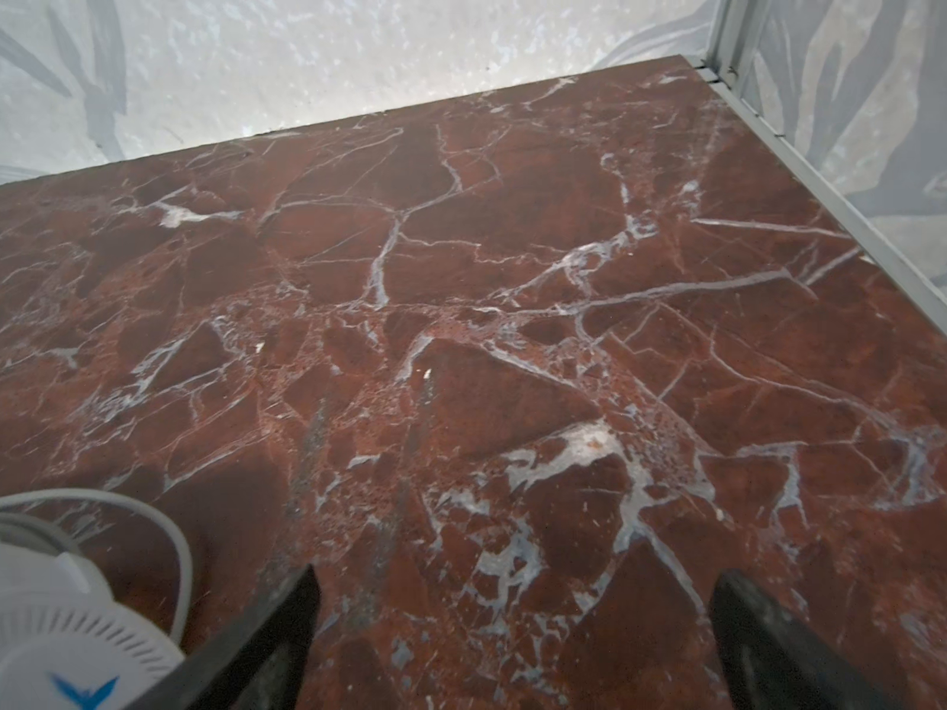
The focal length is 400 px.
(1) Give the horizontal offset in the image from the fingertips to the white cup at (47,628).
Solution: Roughly 0.117 meters left.
